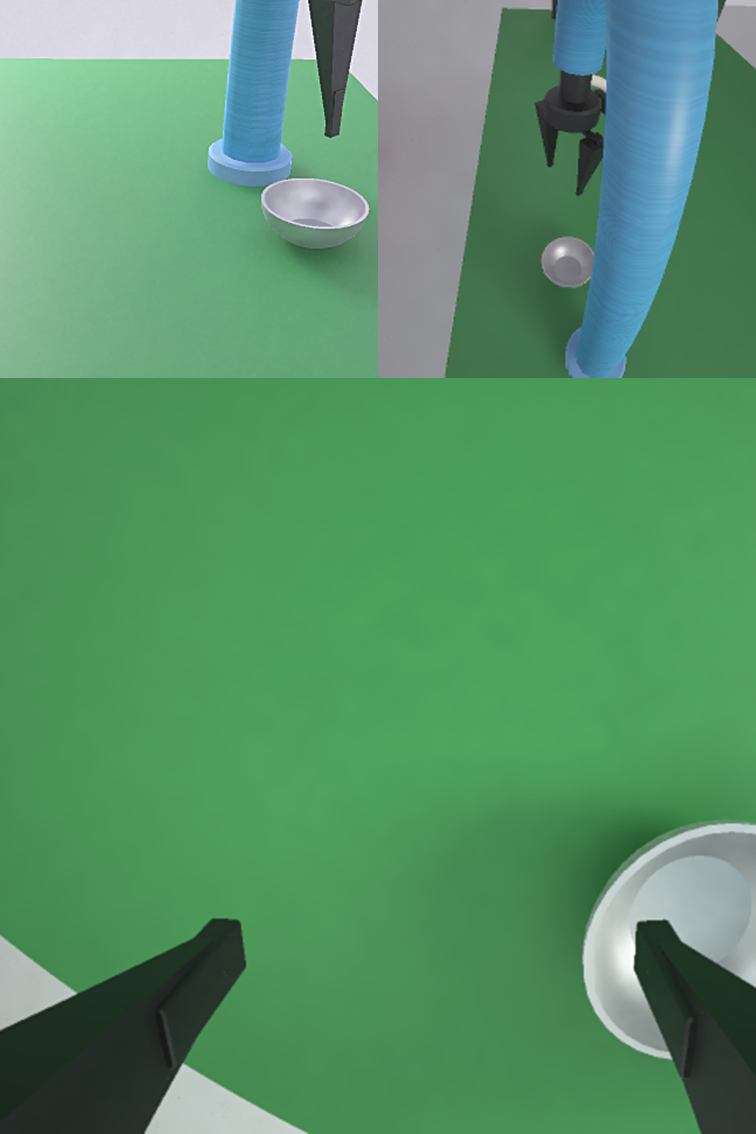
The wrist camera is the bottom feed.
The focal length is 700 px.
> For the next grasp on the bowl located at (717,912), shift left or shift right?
right
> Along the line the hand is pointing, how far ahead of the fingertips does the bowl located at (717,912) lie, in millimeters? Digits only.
130
